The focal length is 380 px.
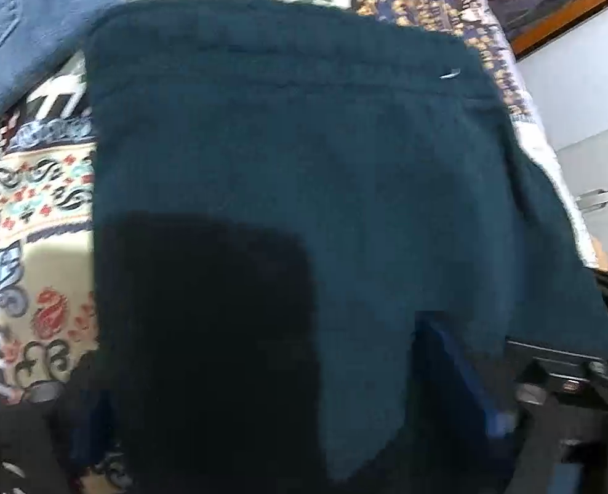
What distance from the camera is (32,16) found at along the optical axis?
11.3 centimetres

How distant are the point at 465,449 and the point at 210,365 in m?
0.062

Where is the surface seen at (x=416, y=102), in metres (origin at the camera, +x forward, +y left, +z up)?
(0.124, -0.041, 0.051)

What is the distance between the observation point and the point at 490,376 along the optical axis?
0.080m

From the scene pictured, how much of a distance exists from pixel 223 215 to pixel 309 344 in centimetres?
3.9

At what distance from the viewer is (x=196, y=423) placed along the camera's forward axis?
0.078 m

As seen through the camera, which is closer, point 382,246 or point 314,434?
point 314,434

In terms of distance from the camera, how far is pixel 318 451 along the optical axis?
0.086 meters

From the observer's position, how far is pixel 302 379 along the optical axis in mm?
91

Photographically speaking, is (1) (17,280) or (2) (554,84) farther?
(2) (554,84)

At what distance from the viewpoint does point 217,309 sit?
0.285 ft

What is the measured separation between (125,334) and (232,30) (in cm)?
8.6

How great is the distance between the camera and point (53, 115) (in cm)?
10.8

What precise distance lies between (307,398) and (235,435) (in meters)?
0.020

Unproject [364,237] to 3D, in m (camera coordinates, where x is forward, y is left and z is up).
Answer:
(0.109, -0.017, 0.003)

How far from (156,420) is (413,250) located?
0.087 m

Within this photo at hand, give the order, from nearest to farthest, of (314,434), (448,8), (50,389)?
1. (50,389)
2. (314,434)
3. (448,8)

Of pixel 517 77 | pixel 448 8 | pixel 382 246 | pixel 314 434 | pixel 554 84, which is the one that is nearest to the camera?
pixel 314 434

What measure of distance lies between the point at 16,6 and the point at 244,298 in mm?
182

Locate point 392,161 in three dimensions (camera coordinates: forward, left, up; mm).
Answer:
(117, -28, 27)

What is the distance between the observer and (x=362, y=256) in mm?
107

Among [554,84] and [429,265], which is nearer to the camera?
[429,265]

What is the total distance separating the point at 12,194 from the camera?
0.338 ft
